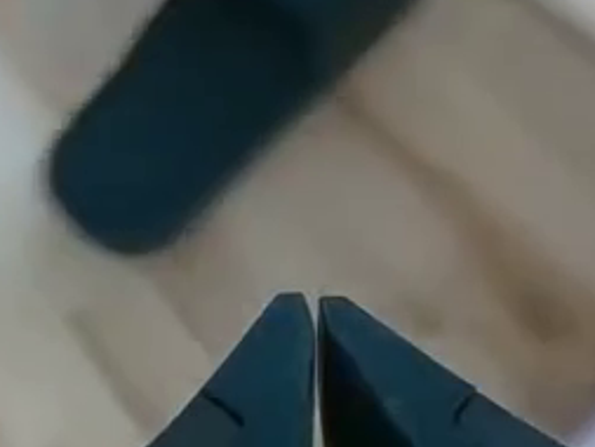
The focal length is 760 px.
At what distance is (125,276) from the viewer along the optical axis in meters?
0.352

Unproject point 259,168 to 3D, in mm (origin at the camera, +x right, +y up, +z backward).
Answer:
(-19, 26, -364)

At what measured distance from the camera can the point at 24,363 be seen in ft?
1.121

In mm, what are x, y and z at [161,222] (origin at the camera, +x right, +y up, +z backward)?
(-60, 1, -335)

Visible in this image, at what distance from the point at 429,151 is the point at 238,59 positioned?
0.099 m

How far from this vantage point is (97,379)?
0.337m

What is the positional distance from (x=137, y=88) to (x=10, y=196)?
0.083 m

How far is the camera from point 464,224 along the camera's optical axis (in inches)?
13.66

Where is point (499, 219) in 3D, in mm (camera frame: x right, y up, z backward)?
(89, 2, -346)

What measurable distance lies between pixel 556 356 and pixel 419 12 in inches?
6.97

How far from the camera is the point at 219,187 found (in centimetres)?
34.4

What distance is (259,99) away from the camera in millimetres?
350

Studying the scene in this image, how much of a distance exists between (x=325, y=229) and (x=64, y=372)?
13.3cm

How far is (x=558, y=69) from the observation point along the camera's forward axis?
14.50 inches

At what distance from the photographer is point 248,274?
0.348 metres

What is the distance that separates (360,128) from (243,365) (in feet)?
0.959

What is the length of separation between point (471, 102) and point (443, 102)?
0.51 inches

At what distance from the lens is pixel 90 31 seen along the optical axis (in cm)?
39.8
